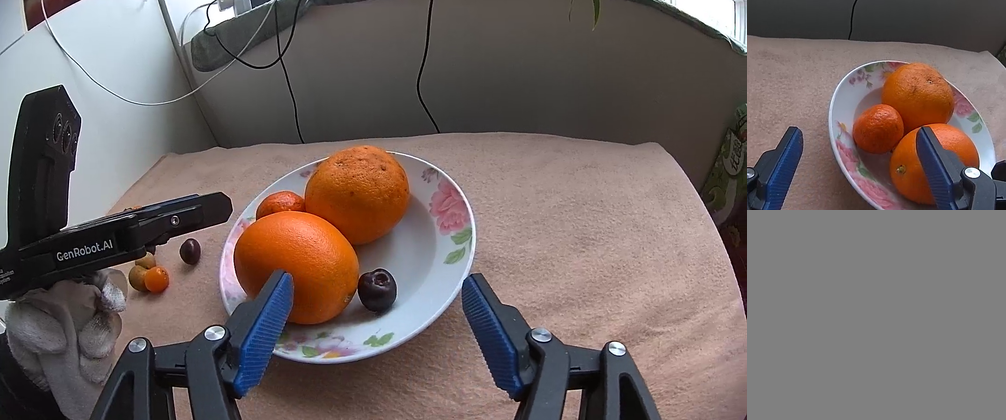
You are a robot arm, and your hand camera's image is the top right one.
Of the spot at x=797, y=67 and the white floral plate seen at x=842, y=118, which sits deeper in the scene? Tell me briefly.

The spot at x=797, y=67 is farther.

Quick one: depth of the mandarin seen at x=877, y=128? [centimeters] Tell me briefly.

It's 15.8cm away.

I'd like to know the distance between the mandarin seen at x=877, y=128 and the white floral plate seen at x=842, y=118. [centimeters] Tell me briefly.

Roughly 3.4cm in a straight line.

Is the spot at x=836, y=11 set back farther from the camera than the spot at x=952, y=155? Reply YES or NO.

YES.

